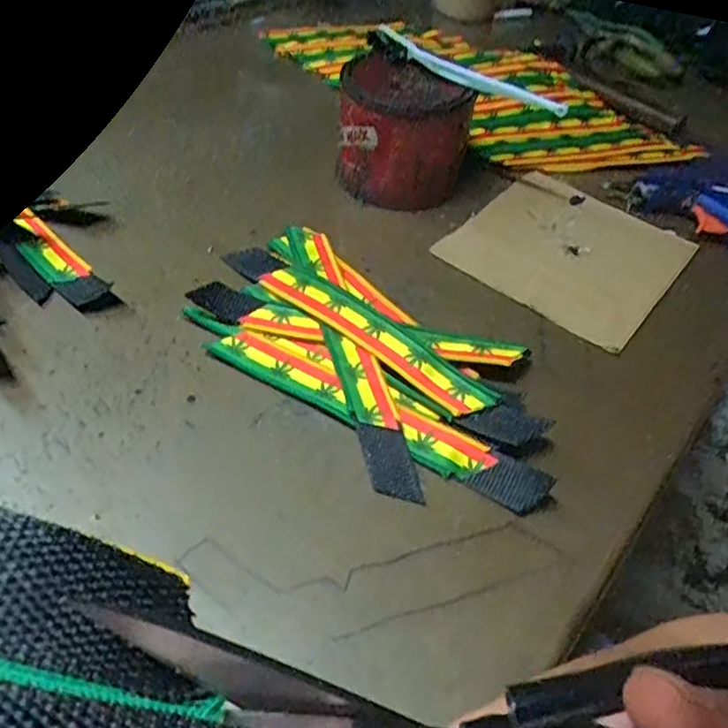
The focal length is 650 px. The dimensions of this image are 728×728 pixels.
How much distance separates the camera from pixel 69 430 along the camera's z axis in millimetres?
365

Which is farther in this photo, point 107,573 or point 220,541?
point 220,541

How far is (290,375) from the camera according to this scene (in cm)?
39.8

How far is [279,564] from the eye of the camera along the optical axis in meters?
0.323

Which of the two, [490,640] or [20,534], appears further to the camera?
[490,640]

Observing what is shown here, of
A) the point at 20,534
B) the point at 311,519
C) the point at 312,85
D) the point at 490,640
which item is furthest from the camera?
the point at 312,85

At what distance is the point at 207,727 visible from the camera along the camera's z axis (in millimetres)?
121

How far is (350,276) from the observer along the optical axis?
0.452 meters

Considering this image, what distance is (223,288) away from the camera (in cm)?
43.1

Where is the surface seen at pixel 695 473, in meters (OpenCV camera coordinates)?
(0.325, 0.108, 0.634)

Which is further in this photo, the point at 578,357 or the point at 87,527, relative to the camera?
the point at 578,357

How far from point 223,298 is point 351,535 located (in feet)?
0.600

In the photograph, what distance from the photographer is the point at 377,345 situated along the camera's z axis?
39.8cm

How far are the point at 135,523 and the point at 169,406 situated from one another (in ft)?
0.253

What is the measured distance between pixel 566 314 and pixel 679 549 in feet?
1.264

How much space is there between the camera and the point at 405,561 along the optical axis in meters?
0.329

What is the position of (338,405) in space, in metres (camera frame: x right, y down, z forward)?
(-0.015, 0.025, 0.381)

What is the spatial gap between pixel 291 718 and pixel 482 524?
8.93 inches

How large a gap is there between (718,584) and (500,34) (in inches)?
28.32

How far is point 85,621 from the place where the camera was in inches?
4.87

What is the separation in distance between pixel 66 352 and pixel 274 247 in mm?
160

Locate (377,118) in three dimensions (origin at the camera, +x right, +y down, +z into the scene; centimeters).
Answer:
(1.0, -18.4, 48.5)

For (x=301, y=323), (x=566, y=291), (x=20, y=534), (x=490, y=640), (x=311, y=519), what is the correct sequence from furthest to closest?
(x=566, y=291) > (x=301, y=323) > (x=311, y=519) > (x=490, y=640) > (x=20, y=534)
